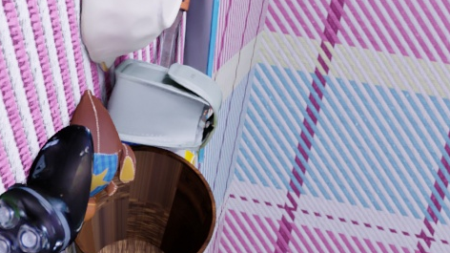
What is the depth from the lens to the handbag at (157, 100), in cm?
83.1
